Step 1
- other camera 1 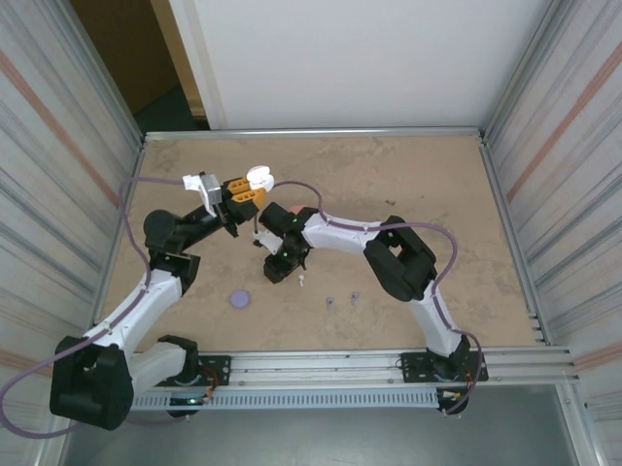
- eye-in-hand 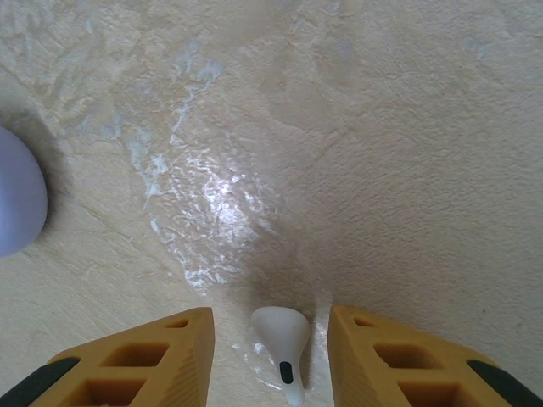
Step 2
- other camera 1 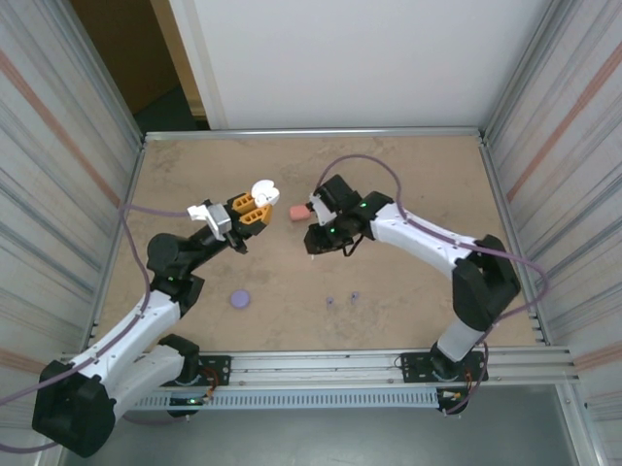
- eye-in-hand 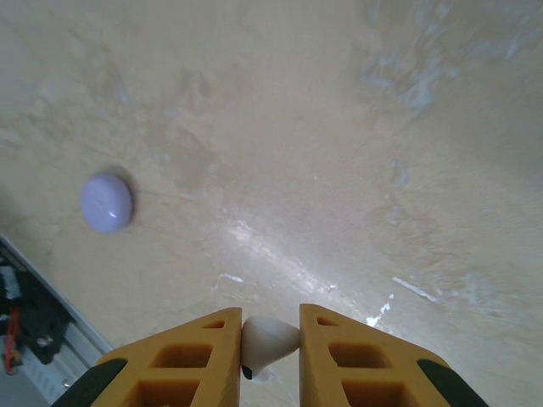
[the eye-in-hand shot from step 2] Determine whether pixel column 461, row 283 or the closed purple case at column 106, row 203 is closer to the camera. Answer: Pixel column 461, row 283
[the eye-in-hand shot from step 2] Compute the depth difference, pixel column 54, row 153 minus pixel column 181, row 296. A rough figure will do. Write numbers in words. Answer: Fifty-three millimetres
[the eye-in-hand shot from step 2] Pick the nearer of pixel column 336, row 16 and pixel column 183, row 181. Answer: Pixel column 336, row 16
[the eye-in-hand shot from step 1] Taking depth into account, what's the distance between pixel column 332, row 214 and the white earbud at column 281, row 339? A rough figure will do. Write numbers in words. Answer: Thirty-six millimetres
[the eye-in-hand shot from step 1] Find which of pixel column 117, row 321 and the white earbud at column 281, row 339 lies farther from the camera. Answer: Pixel column 117, row 321
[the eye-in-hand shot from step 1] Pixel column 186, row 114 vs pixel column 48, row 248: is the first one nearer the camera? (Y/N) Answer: Y
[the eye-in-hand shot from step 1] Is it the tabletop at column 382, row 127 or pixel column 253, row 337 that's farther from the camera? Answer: Pixel column 253, row 337
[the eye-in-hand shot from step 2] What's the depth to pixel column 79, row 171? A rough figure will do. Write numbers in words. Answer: Three hundred six millimetres
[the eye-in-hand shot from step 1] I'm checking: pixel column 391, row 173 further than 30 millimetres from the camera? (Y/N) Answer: Y
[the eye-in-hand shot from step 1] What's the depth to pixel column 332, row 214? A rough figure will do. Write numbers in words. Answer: Eighty-nine millimetres
